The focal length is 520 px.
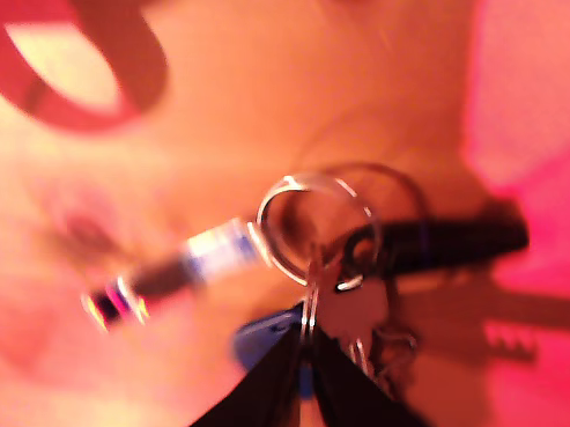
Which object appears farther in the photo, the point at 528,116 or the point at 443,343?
the point at 443,343

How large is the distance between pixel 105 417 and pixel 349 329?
10.8 cm

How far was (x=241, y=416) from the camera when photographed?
0.286 ft

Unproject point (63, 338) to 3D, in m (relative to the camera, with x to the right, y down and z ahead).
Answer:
(-0.077, 0.044, 0.184)

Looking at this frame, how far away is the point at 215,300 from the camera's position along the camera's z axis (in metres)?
0.158

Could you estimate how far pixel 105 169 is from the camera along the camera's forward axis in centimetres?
15.3

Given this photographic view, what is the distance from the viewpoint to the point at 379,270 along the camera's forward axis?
5.36 inches

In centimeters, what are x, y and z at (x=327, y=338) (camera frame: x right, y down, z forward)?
(1.0, 2.9, 12.2)

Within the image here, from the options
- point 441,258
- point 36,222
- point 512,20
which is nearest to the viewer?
point 512,20

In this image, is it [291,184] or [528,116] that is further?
[291,184]

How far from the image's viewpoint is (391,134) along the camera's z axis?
0.125 metres

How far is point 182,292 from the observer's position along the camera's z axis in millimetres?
161

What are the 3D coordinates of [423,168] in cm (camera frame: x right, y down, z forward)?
(3.3, -1.1, 12.6)

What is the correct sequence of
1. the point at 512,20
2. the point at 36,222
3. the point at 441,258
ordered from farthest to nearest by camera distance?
the point at 36,222 > the point at 441,258 > the point at 512,20

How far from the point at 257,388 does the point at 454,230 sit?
6.3 cm

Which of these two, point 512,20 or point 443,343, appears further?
point 443,343

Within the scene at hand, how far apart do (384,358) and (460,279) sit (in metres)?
0.033

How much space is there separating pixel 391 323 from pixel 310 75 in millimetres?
70

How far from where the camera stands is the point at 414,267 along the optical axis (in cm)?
13.3

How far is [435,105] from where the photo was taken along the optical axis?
120mm

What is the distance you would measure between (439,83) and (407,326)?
0.213ft

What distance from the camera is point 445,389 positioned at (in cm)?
14.7

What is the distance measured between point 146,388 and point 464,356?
0.352 ft
